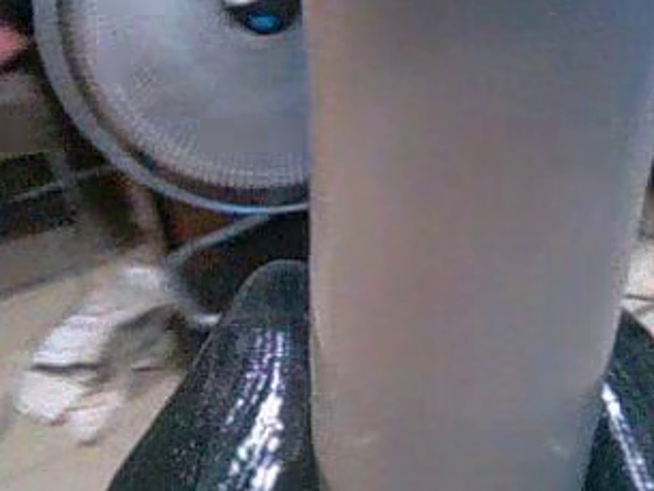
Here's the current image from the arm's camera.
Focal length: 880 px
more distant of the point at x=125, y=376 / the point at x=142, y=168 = the point at x=125, y=376
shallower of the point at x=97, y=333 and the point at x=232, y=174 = the point at x=232, y=174
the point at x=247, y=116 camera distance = 894 millimeters
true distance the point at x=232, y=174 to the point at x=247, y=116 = 62 millimeters
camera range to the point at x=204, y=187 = 890 millimeters
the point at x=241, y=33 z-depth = 874 millimeters
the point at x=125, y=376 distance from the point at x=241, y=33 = 662 millimeters
